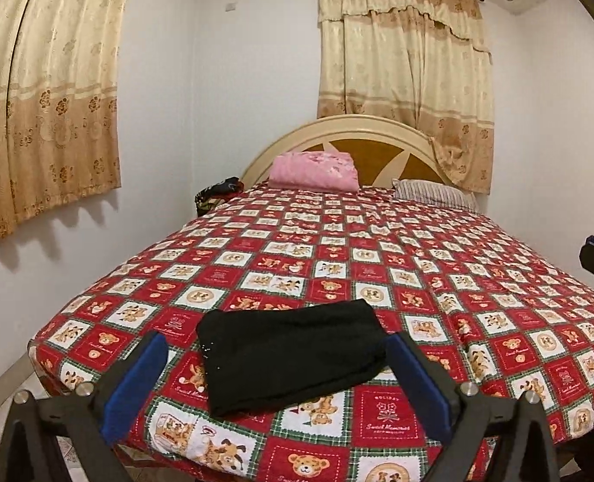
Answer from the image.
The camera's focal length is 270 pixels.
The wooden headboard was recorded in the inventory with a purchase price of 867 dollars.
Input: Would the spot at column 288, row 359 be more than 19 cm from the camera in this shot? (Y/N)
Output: Y
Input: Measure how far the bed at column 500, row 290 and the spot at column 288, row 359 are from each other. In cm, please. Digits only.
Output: 60.1
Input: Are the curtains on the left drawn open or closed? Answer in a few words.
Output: They are closed.
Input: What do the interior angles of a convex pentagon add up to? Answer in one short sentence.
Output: They add up to 540 degrees.
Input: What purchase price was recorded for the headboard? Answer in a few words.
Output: 867 dollars
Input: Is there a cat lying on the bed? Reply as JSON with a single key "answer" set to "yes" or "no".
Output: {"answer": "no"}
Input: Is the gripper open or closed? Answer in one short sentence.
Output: The gripper is open.
